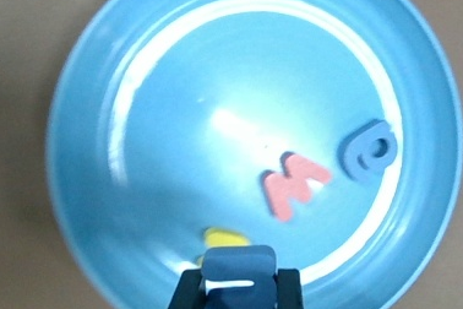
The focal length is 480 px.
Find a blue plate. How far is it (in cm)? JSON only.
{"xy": [257, 95], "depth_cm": 23.9}
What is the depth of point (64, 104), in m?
0.200
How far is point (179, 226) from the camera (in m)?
0.231
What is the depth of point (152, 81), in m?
0.225
